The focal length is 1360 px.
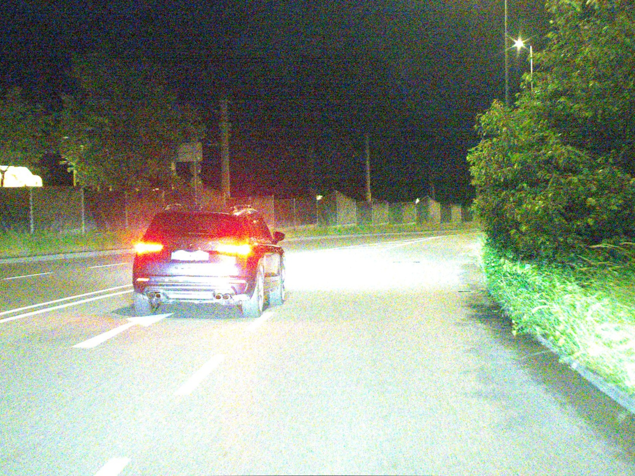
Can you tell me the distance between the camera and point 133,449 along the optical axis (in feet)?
28.5

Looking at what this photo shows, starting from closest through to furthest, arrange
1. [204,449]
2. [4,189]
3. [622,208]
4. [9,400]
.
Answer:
1. [204,449]
2. [9,400]
3. [622,208]
4. [4,189]

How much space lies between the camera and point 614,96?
15.9 m

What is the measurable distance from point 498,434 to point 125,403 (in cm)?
303

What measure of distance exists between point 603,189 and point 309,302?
8.62 meters

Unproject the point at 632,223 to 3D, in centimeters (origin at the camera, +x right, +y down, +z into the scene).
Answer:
(369, -16, 1595)

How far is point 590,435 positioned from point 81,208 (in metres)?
39.1

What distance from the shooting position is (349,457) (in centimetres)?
855

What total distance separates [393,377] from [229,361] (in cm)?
202

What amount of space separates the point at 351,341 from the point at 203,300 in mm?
2812

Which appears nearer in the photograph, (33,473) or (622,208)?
(33,473)

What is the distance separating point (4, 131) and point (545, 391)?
116ft

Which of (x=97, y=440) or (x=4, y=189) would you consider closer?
(x=97, y=440)

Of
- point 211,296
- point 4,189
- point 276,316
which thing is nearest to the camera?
point 211,296

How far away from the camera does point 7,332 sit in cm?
1642

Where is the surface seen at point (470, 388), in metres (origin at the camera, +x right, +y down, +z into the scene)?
(1.36, 1.33, 12.06)

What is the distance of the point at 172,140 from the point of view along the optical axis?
5183 cm

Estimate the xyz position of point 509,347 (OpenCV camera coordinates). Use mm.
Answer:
(2220, 1262, 15738)

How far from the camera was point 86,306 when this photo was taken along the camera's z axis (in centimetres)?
2091

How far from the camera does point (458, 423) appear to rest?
10034mm

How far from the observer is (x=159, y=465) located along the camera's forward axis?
322 inches

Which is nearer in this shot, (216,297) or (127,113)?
(216,297)

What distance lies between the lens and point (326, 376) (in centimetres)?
1276
